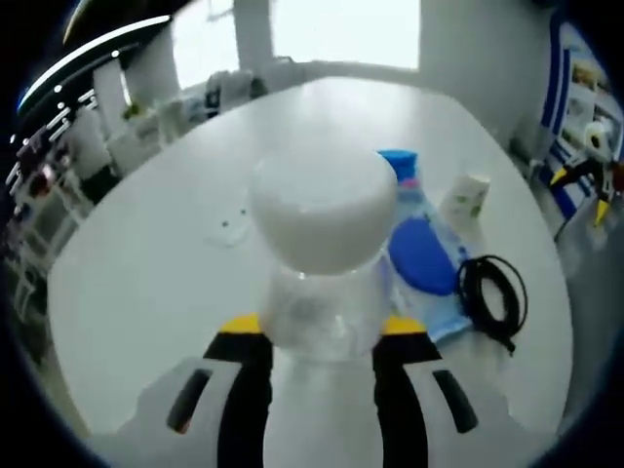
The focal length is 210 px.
* **viewer distance to point (345, 131):** 50.1 cm
* **deeper object, point (384, 79) vs point (326, 97):** point (384, 79)
* **range to point (248, 138):** 49.5 cm
* **which farther point (189, 129) vs point (402, 255):** point (189, 129)
* **point (368, 85) range from camera:** 122.3 cm
